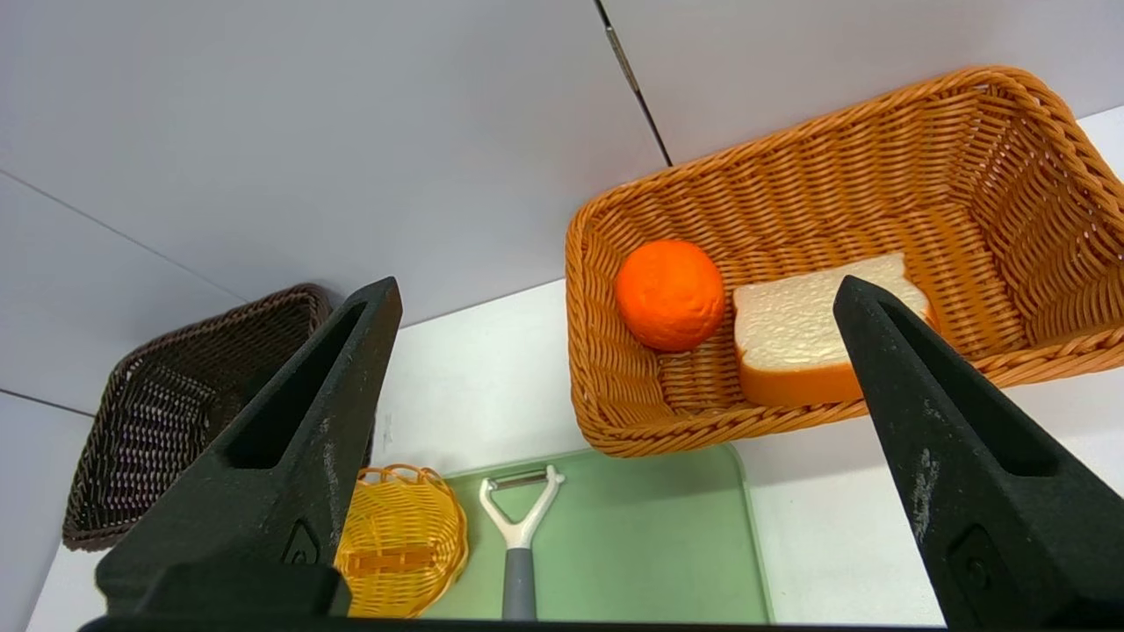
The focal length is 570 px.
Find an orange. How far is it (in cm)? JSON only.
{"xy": [669, 277], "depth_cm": 37.0}
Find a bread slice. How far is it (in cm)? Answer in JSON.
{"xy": [797, 374], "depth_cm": 28.5}
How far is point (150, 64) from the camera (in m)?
0.325
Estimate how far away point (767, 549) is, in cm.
35.7
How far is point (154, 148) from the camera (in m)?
0.379
